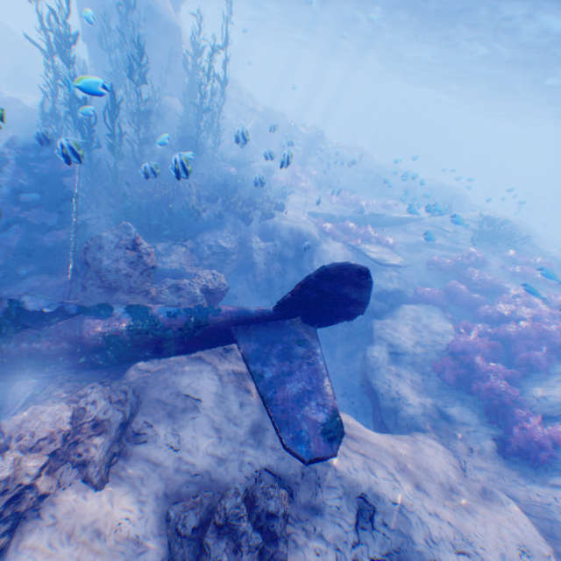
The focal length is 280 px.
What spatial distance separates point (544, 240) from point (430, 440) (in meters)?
28.1

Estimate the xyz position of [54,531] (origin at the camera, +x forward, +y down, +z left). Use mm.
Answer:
(3363, 3011, 2706)

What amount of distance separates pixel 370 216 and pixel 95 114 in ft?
49.6

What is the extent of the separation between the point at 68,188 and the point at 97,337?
5648mm

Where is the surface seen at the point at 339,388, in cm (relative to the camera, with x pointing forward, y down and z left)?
(1461, 564, -308)

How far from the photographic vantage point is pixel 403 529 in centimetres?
438

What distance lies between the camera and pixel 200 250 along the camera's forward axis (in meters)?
11.0

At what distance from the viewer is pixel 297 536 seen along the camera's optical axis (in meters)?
4.15

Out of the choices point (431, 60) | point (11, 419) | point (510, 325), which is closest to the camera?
point (11, 419)

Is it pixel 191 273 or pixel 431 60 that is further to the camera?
pixel 431 60

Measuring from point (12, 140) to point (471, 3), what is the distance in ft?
75.6

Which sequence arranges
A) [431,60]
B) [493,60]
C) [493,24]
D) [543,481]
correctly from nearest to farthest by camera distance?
[543,481] → [493,24] → [493,60] → [431,60]

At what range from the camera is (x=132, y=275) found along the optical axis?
6.30 metres

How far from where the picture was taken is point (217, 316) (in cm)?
517

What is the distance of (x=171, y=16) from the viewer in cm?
1695

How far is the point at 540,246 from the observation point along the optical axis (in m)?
17.6

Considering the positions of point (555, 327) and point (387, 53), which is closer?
point (555, 327)

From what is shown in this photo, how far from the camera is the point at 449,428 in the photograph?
27.4 feet

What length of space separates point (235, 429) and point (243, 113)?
86.0 ft

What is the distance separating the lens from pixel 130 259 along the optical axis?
6.30 meters

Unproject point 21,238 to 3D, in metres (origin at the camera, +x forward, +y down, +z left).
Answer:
(6.87, -1.02, 6.35)

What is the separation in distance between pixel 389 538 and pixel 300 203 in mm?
17964

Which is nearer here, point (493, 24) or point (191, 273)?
point (191, 273)
